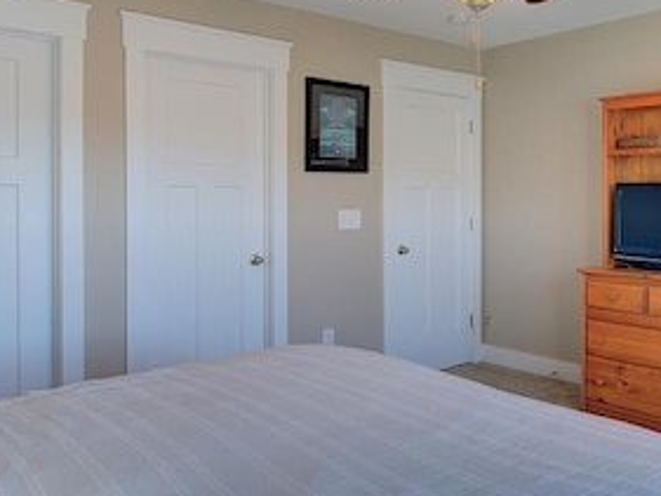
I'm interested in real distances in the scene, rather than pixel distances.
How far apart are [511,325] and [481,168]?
49.4 inches

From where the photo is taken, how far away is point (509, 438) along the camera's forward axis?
150cm

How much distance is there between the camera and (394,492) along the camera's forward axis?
1309 mm

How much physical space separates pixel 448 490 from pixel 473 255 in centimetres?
374

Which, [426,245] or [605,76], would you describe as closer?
[605,76]

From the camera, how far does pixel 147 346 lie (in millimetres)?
3653

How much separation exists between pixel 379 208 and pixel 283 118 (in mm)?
915

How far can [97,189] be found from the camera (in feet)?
11.4

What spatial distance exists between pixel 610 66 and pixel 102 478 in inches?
146

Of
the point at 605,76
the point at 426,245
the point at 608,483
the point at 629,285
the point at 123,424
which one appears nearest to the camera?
the point at 608,483

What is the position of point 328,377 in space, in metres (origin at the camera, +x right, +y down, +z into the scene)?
(0.01, 0.41, 2.11)

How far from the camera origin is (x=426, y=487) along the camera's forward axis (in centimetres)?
131

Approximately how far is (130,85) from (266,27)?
2.87 ft

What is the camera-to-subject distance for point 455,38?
4507 millimetres

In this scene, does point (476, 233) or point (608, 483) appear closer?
point (608, 483)

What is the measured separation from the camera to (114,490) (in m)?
1.43

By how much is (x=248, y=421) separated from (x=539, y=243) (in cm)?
326

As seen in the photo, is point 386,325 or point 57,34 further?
point 386,325

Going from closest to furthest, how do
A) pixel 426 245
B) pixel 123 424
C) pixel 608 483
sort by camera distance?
pixel 608 483
pixel 123 424
pixel 426 245

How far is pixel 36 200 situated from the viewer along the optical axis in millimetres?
3391

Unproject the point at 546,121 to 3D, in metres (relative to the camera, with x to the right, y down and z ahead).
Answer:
(1.58, -0.92, 4.33)

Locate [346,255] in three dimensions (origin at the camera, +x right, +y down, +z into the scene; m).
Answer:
(0.15, 0.04, 4.27)

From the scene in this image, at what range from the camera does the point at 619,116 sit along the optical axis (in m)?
3.74
